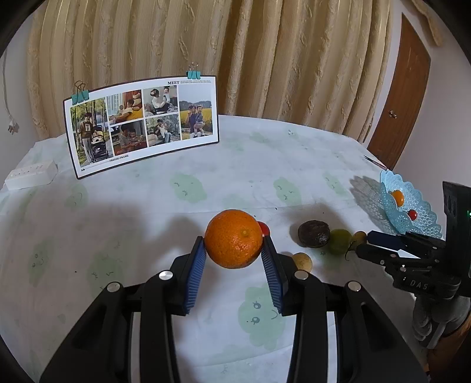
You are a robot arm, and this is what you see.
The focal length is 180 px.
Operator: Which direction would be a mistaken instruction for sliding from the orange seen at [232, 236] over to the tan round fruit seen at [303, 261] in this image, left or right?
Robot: Left
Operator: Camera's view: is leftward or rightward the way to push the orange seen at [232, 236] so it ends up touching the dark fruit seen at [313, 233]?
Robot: Rightward
